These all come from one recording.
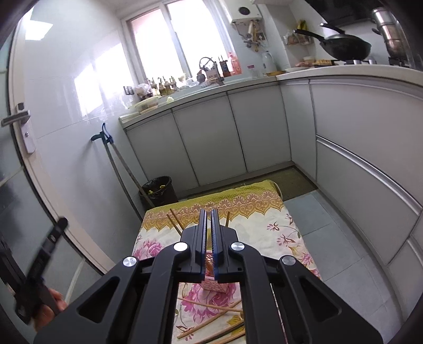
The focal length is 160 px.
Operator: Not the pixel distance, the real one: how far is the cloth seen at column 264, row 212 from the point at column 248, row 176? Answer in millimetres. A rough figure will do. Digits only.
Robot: 772
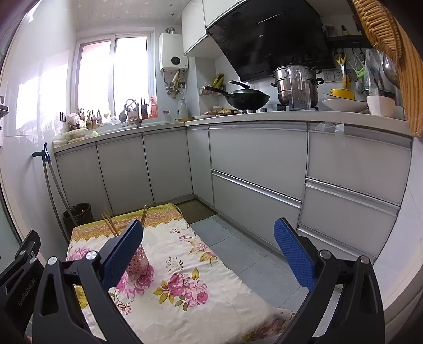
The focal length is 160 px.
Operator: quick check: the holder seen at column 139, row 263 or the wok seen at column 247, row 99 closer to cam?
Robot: holder
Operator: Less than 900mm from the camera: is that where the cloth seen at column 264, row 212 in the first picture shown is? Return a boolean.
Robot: True
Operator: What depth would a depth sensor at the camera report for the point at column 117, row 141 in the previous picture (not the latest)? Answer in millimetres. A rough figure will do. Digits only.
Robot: 978
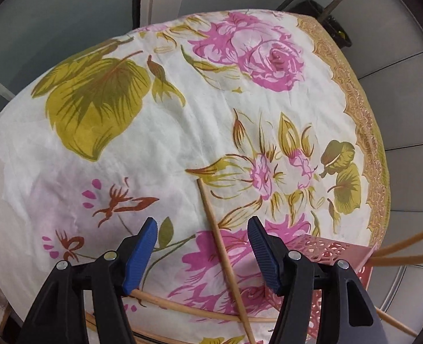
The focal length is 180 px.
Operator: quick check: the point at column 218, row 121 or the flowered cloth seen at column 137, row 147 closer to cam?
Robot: flowered cloth seen at column 137, row 147
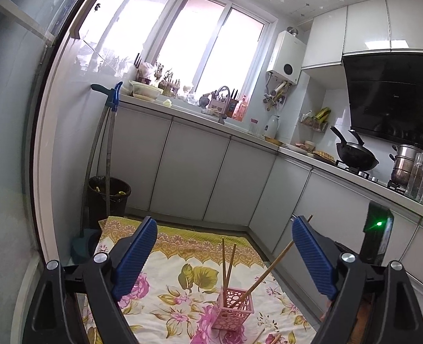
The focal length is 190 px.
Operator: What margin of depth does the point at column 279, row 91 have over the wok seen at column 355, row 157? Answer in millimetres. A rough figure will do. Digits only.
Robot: 802
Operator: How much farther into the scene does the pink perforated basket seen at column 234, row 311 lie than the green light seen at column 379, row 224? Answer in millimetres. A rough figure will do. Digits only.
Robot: 183
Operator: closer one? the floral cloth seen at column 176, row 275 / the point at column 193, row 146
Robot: floral cloth seen at column 176, row 275
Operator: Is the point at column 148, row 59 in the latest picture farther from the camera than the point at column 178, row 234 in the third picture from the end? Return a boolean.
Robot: True
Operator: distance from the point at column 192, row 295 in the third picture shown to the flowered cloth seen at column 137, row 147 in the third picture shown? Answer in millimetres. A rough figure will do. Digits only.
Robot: 144
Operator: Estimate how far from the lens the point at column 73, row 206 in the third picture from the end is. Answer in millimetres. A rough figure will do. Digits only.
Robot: 956
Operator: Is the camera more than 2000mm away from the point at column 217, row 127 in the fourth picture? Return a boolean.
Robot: False
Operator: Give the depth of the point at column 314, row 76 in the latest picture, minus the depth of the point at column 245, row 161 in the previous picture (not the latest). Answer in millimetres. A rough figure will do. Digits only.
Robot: 1304
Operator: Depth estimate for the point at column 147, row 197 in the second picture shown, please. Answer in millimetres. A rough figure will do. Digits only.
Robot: 1375
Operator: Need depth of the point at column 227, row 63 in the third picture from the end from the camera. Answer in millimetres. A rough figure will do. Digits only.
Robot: 1477
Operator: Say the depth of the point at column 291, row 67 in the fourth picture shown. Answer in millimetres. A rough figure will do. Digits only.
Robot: 1582
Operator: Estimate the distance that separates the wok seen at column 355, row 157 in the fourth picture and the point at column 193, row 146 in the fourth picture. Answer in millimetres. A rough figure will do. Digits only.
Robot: 1031
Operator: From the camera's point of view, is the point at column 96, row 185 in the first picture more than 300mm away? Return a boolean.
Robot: True
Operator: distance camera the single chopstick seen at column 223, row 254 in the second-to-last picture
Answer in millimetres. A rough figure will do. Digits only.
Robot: 152
